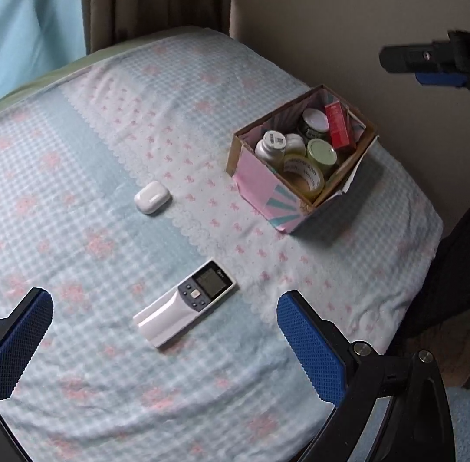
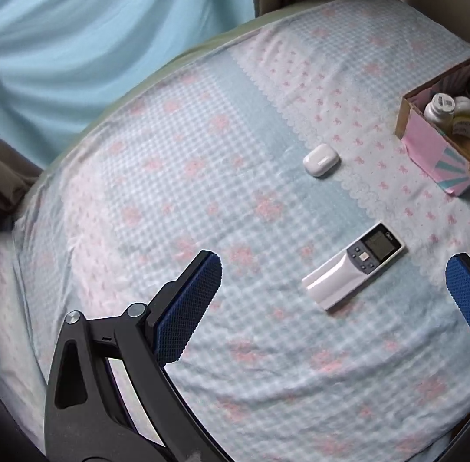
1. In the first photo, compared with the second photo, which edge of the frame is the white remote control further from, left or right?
Right.
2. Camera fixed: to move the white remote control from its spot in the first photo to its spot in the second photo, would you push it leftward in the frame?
No.
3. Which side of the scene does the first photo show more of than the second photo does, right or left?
Right.
